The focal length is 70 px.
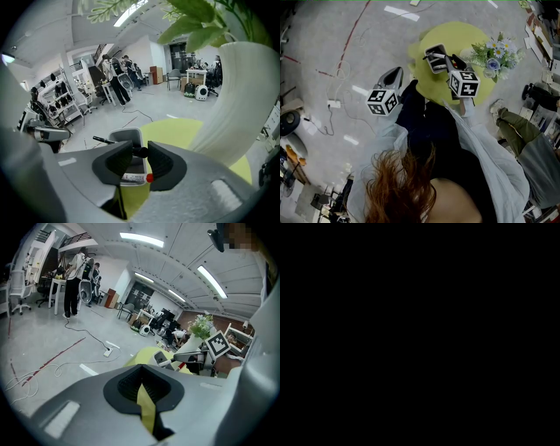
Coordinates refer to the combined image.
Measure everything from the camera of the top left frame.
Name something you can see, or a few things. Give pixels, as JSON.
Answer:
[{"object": "pen holder", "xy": [126, 139]}, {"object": "red cap", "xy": [149, 177]}]

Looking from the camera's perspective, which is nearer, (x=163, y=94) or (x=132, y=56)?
(x=163, y=94)

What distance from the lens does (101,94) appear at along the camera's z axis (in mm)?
2417

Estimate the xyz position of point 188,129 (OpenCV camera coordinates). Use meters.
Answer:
(0.190, 0.076, 0.220)

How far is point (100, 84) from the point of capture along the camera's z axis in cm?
266.3

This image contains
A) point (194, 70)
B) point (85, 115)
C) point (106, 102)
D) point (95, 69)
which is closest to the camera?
point (194, 70)

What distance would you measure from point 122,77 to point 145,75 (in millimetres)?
2111

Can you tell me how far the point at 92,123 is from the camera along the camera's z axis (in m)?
1.50

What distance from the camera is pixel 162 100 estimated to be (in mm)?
1815

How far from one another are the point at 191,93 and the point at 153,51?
9.553 ft

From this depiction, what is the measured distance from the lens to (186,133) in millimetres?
210

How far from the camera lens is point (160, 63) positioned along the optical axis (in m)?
3.32

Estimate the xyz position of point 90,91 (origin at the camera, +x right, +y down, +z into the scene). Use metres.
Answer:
(-3.530, -1.328, 3.968)

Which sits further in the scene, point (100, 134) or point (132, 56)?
point (132, 56)

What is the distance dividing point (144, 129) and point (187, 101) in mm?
1761

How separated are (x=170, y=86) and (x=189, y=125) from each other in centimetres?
292.5

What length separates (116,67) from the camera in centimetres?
144.5

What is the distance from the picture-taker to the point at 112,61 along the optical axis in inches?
52.78
